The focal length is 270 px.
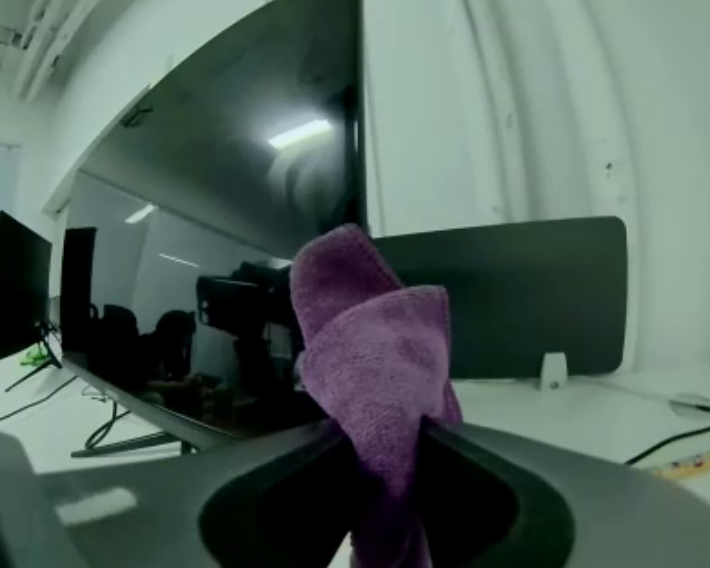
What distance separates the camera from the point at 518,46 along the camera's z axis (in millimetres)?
408

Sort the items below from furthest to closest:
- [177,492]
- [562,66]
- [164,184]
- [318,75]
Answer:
[562,66] → [164,184] → [318,75] → [177,492]

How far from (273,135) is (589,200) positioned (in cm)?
49.3

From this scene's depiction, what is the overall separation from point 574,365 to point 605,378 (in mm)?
68

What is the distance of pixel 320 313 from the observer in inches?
4.56

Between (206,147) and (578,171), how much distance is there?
58.8cm

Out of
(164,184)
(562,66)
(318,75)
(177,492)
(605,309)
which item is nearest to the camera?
(177,492)

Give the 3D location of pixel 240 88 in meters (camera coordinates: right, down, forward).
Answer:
(-0.090, -0.146, 0.177)

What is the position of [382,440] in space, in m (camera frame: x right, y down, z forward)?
(0.008, 0.053, 0.085)

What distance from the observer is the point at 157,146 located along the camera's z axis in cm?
22.9

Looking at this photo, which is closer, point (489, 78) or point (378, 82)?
point (489, 78)

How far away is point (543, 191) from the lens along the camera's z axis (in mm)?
438

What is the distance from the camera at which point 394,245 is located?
431mm

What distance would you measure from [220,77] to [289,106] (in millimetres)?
106

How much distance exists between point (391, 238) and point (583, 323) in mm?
328

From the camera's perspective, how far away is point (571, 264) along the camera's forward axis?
321 mm

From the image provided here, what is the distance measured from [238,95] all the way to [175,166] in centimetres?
8.3

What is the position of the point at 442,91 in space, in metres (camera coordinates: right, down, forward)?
(0.172, -0.403, 0.482)

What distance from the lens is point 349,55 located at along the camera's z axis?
5.37 inches

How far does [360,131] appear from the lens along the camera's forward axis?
133 mm

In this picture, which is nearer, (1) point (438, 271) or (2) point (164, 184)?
(2) point (164, 184)

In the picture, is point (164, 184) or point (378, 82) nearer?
point (164, 184)

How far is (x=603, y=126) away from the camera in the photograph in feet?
0.997
